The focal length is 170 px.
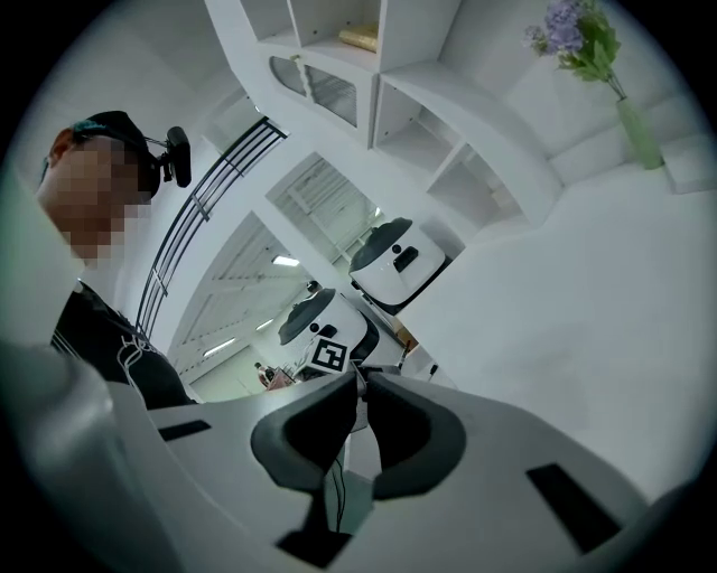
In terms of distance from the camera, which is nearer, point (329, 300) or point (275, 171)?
point (329, 300)

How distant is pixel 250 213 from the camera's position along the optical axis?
66.43 inches

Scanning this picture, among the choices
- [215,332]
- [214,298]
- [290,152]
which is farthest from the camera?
[215,332]

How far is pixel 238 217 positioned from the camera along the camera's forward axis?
5.484ft

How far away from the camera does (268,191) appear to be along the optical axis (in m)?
1.654

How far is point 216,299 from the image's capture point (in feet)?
8.741

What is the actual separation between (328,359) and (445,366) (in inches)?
7.37

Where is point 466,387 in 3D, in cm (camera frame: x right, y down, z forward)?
(13.5, 12.9, 17.7)

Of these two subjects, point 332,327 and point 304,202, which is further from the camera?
point 304,202

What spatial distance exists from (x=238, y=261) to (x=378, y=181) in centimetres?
256.9

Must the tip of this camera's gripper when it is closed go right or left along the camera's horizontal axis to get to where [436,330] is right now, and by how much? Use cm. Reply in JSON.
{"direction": "right", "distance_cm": 16.6}

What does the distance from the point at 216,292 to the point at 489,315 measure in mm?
3289

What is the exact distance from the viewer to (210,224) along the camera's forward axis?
166.7 centimetres

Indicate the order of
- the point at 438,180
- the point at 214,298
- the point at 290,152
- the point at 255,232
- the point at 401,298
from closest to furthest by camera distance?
1. the point at 438,180
2. the point at 401,298
3. the point at 290,152
4. the point at 255,232
5. the point at 214,298

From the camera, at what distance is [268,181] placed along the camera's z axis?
1.640m

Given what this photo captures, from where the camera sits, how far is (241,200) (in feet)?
5.418

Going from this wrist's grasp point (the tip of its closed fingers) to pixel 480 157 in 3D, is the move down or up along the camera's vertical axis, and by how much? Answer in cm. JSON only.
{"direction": "up", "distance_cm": 52.3}

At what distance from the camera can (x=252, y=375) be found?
4424mm

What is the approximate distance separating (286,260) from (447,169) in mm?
3314

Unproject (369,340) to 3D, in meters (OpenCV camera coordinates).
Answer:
(0.053, 0.341, 1.047)

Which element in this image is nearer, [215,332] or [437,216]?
[437,216]

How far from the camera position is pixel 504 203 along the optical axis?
493 mm

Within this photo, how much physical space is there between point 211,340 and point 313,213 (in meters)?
4.125

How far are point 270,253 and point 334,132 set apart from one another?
256.2cm

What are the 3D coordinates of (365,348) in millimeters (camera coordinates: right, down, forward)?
(31, 388, 1031)

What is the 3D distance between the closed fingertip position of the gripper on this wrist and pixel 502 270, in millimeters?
371

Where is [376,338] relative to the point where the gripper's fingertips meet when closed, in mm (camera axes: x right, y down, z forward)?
(112, 283, 970)
